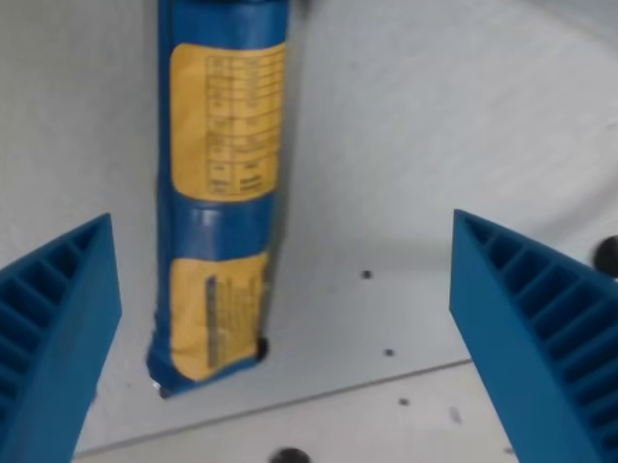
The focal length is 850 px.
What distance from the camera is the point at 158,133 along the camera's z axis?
0.882ft

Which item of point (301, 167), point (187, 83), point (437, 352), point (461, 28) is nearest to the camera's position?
point (187, 83)

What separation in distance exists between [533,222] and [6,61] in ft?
0.616

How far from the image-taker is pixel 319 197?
0.979 ft

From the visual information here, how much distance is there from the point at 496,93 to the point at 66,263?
0.186m

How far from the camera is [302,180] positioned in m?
0.295

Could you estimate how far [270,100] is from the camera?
25.3 cm

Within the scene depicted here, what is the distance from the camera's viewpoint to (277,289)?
1.035 feet

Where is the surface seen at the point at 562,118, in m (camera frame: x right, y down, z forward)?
(0.085, -0.038, 0.289)

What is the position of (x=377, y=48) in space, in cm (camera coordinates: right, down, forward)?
(2.2, -5.9, 27.4)

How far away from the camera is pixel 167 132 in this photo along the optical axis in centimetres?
26.2

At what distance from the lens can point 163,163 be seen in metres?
0.268

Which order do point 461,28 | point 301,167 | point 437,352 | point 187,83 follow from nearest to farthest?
1. point 187,83
2. point 461,28
3. point 301,167
4. point 437,352

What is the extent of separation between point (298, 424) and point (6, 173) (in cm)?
15.0

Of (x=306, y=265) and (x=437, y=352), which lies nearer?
(x=306, y=265)

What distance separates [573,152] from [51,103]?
177 mm

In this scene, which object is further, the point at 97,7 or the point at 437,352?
the point at 437,352

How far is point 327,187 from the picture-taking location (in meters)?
0.297

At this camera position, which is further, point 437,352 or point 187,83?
point 437,352

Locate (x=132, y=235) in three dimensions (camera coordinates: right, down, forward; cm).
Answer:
(-6.3, 0.1, 30.2)

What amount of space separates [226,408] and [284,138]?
11.8 cm

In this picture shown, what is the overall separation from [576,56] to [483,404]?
0.143 metres

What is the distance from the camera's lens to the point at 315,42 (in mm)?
273
